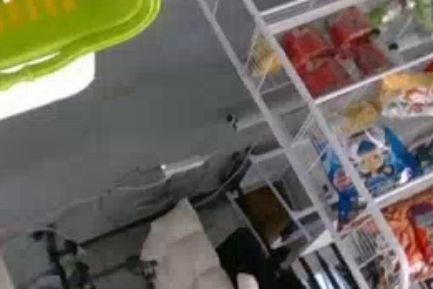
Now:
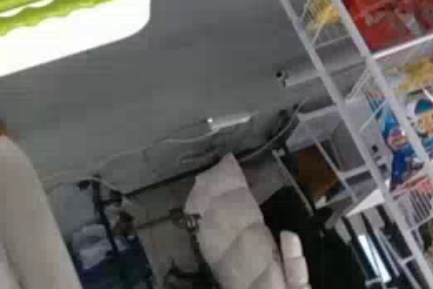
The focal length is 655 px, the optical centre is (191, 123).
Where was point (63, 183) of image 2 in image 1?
[17, 235]
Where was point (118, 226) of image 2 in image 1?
[74, 276]
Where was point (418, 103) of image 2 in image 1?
[361, 145]
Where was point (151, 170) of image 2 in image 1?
[106, 218]
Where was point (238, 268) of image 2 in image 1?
out of view
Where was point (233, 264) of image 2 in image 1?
out of view
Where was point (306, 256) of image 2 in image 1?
out of view
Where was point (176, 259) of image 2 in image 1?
out of view
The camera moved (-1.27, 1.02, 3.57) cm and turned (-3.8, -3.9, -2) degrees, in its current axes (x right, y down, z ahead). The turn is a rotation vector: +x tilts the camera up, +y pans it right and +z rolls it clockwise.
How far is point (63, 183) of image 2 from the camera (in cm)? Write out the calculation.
Match in image 1: (17, 235)
Lens distortion: small
Corrected for the turn = (17, 235) rotated by (3.8, 3.9, 2) degrees = (62, 184)
Disparity in x = 62 - 63 = -1 px, too small to triangulate
Estimated depth ≈ 326.2 cm
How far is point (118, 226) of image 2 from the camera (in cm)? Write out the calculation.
Match in image 1: (74, 276)
Lens distortion: small
Corrected for the turn = (74, 276) rotated by (3.8, 3.9, 2) degrees = (116, 226)
Disparity in x = 116 - 118 = -2 px, too small to triangulate
Estimated depth ≈ 319.3 cm
